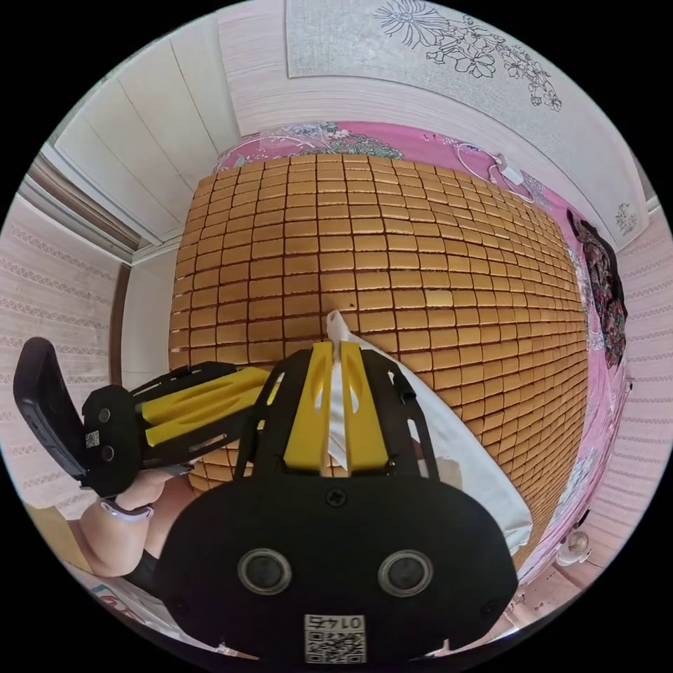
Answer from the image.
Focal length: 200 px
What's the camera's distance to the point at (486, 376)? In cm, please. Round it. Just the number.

21

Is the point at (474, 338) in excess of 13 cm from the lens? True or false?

True.

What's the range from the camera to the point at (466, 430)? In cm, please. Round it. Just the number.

20

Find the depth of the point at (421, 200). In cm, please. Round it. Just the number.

23

